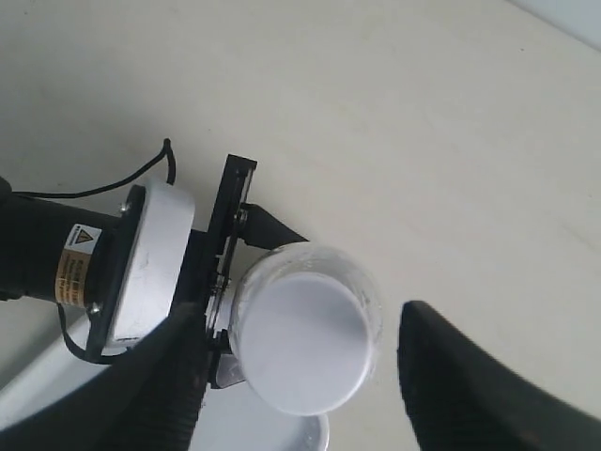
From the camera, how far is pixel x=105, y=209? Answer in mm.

374 mm

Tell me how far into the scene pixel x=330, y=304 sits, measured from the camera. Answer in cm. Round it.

12 cm

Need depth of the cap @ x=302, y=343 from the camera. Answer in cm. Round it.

12 cm

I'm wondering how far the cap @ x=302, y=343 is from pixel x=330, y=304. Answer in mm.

12 mm

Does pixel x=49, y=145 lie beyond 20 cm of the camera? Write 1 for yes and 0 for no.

1

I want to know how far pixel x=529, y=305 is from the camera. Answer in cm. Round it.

34 cm

